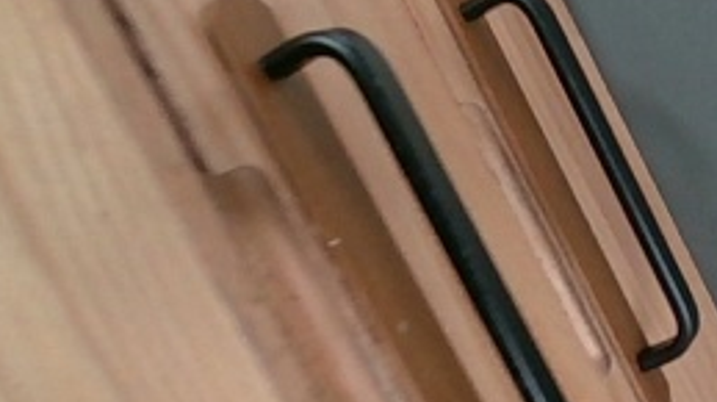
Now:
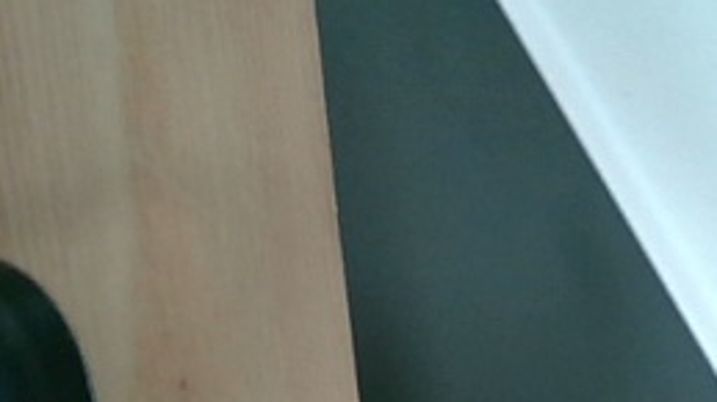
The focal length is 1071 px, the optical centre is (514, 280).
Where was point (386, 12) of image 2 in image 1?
out of view
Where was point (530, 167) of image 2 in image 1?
out of view
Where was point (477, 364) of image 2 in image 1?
out of view
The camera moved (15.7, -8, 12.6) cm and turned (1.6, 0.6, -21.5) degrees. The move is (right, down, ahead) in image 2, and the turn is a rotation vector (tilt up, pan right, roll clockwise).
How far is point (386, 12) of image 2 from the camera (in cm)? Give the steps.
Same point in image 1: out of view, so can't triangulate
Depth ≈ 39.0 cm
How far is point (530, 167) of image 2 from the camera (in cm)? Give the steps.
Same point in image 1: out of view, so can't triangulate
Depth ≈ 37.3 cm
